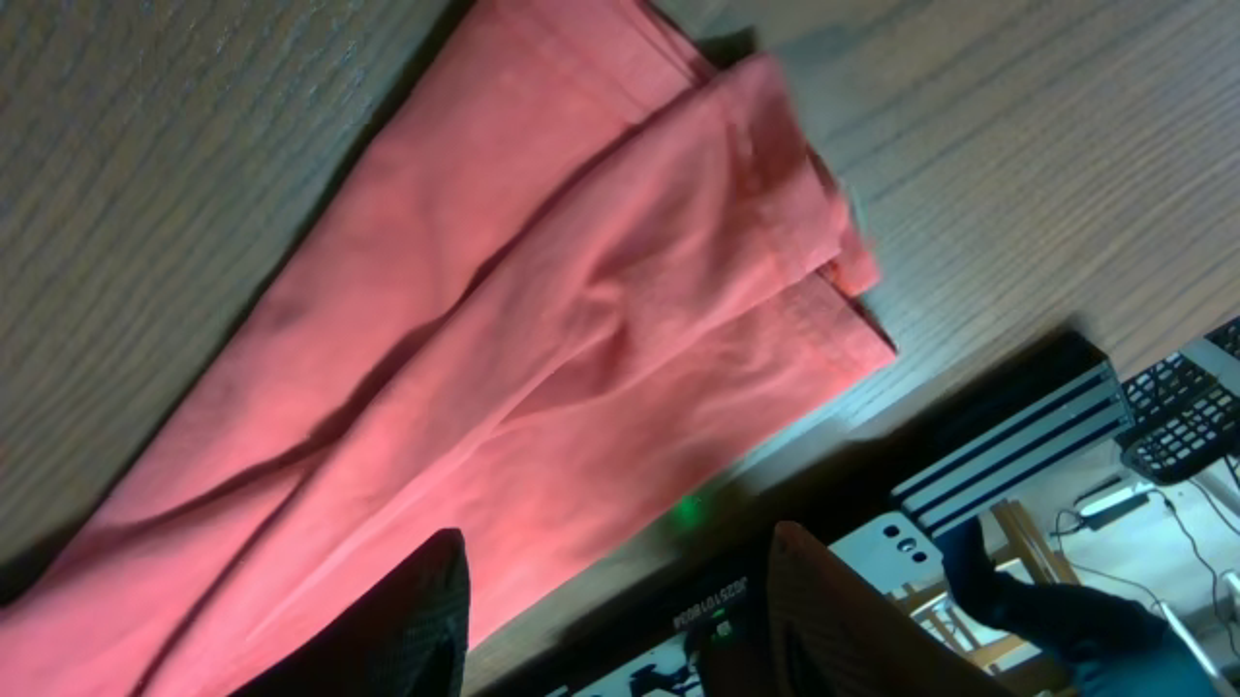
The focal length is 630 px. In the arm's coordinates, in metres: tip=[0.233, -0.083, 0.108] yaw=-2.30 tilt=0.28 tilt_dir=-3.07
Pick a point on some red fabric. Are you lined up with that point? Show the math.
Red fabric: at (553, 318)
Spot straight below the gripper: (543, 263)
Offset right in the image ≈ 0.001 m
Offset up in the image ≈ -0.016 m
Image right, in the arm's axes = (cos(yaw), sin(yaw)) = (cos(-2.30), sin(-2.30)) = (-0.666, -0.746)
Image up, in the arm's axes = (-sin(yaw), cos(yaw)) = (0.746, -0.666)
Move = offset right × image right + offset up × image up = 0.001 × (-0.666, -0.746) + (-0.016) × (0.746, -0.666) = (-0.013, 0.010) m
Goal = tip + move = (0.233, -0.083) + (-0.013, 0.010) = (0.220, -0.073) m
Distance to move = √((-0.013)² + 0.010²) = 0.016 m
Lined up (within 0.02 m)? 0.016 < 0.02, so yes
